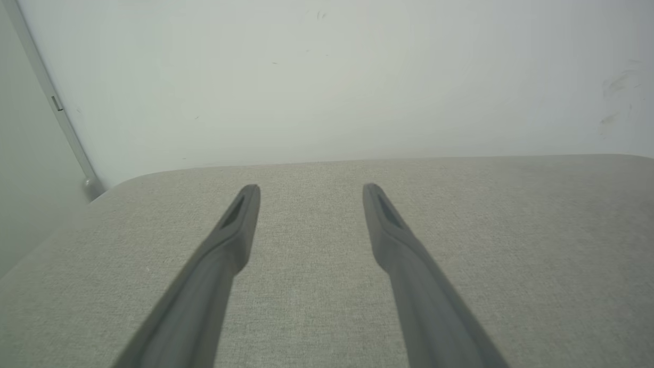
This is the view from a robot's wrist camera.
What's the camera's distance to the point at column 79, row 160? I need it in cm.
roughly 66.7 centimetres
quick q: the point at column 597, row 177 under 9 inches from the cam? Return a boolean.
false
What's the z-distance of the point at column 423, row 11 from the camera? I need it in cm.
roughly 53.0 centimetres
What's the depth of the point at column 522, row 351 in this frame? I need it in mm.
roughly 197 millimetres
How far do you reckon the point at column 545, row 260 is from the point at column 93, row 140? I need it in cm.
roughly 96.0 centimetres
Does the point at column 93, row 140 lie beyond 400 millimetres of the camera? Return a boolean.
true
